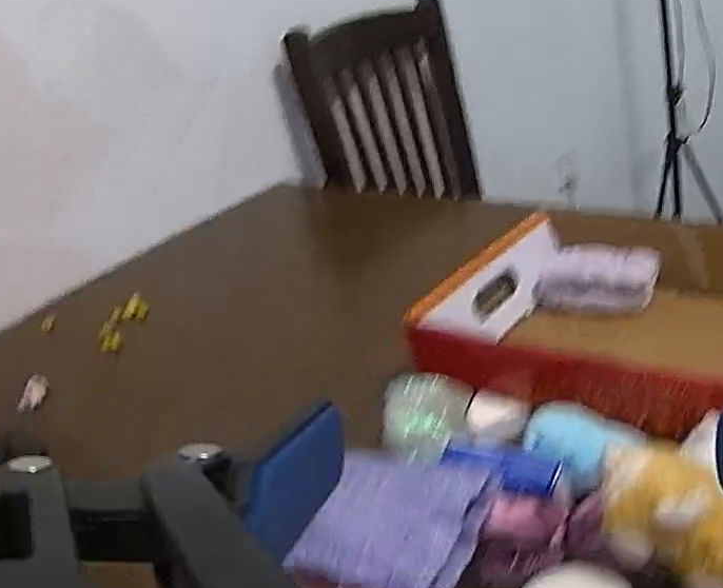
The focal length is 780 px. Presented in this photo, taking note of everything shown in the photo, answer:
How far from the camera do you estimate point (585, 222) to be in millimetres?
721

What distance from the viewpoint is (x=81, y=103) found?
0.985m

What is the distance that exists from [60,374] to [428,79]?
0.913 m

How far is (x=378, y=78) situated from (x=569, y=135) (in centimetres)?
77.7

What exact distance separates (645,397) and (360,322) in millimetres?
343

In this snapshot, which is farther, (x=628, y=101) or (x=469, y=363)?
(x=628, y=101)

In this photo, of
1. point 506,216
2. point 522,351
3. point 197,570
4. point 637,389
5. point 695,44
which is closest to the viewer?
point 197,570

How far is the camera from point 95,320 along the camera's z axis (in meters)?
0.906

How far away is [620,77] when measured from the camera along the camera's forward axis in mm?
2062

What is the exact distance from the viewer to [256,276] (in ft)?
3.048

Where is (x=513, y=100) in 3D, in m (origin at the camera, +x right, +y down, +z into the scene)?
(0.338, -0.437, 1.711)

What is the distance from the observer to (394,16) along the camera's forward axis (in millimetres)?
1335

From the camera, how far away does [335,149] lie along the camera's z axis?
122.0 centimetres

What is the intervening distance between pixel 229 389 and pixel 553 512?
0.367 metres

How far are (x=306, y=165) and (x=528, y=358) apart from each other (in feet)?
2.760

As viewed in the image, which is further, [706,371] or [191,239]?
[191,239]

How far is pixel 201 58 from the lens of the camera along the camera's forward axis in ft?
3.640

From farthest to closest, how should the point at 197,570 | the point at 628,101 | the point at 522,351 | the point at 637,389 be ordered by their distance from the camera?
the point at 628,101, the point at 522,351, the point at 637,389, the point at 197,570

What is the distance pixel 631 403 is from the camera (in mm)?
485

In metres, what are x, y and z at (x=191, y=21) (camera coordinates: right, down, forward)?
(-0.261, -0.386, 1.082)

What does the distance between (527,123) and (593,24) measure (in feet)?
1.361

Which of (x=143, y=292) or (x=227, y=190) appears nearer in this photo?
(x=143, y=292)

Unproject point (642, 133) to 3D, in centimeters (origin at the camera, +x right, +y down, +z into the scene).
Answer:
(79.7, -46.0, 211.1)
